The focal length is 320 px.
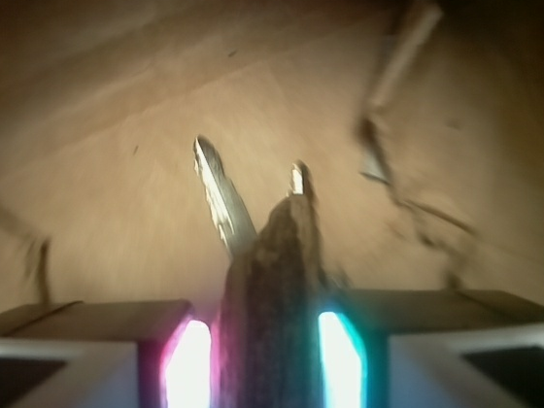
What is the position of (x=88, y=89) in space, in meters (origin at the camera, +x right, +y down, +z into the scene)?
(-0.052, -0.033, 0.087)

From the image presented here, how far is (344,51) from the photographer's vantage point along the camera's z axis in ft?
0.333

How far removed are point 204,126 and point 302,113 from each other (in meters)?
0.030

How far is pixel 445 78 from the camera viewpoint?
101 millimetres

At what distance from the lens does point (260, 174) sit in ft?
0.310

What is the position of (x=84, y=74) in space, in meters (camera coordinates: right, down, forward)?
(-0.053, -0.037, 0.085)

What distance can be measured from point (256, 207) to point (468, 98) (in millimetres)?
75

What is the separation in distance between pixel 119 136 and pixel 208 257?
44mm

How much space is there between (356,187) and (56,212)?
0.087 meters

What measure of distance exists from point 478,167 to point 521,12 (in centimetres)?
5.3

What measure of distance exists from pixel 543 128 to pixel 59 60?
151 millimetres

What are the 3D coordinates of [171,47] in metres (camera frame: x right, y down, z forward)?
(-0.029, -0.046, 0.091)

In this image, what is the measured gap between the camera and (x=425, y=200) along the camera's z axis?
9.9cm

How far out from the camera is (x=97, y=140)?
0.088 metres

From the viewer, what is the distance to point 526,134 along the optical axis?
103 mm

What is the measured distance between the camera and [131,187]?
3.47 inches

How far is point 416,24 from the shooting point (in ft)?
0.331

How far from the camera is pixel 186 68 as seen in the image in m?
0.093
